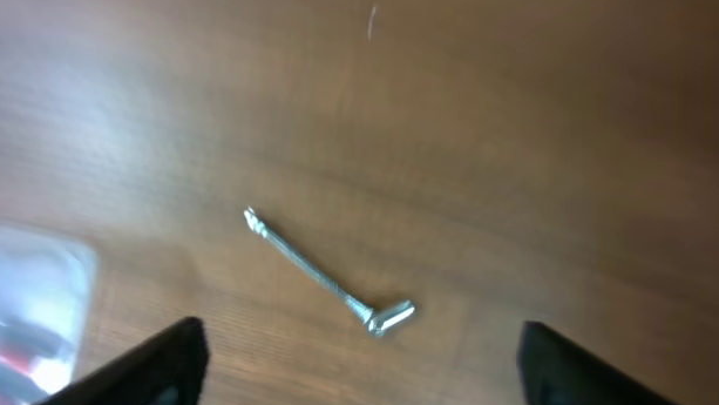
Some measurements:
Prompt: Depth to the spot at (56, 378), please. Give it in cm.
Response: 27.5 centimetres.

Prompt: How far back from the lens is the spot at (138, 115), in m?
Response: 0.286 metres.

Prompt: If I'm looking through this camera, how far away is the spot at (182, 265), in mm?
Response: 283 millimetres.

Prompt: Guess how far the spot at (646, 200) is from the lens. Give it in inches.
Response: 12.0 inches.

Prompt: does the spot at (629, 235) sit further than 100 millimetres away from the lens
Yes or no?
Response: Yes.

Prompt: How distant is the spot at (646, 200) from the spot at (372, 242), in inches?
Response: 8.9 inches.

